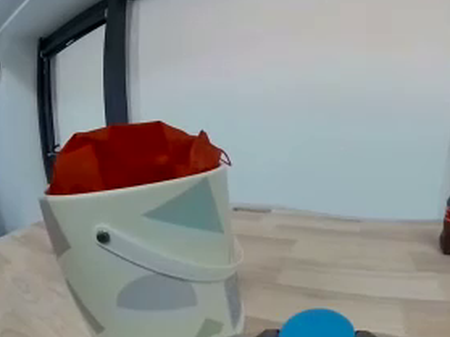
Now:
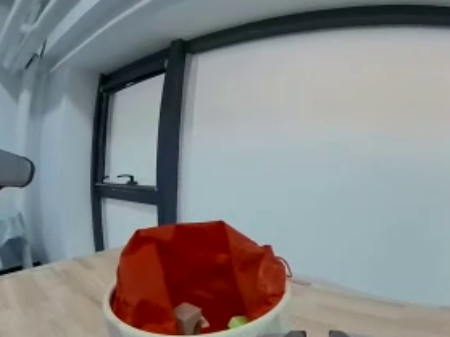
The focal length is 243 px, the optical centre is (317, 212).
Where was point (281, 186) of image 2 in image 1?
[236, 124]
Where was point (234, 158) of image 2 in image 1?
[185, 101]
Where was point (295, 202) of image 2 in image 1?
[252, 138]
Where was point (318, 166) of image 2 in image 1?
[272, 100]
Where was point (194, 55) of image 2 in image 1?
[135, 1]
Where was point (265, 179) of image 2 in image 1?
[219, 119]
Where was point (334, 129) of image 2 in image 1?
[286, 60]
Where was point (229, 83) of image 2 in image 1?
[174, 24]
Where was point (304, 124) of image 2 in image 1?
[254, 58]
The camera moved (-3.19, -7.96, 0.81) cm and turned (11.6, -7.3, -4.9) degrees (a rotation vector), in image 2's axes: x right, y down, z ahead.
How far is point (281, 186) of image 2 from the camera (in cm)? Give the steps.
Same point in image 1: (236, 124)
Lens distortion: too large to triangulate
Estimated depth: about 109.3 cm
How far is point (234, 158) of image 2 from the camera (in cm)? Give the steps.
Same point in image 1: (185, 101)
Lens distortion: too large to triangulate
Estimated depth: about 115.4 cm
